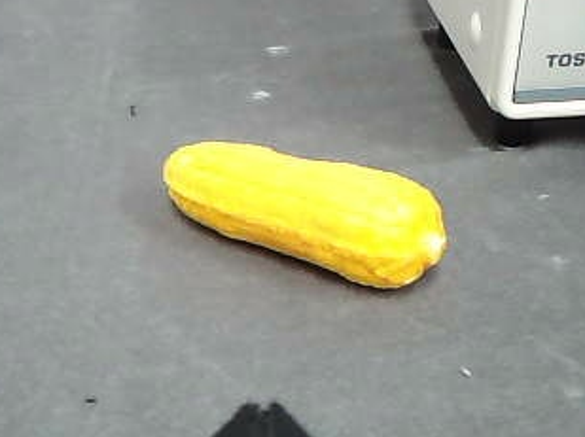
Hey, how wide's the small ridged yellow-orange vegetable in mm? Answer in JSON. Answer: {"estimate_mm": 40}
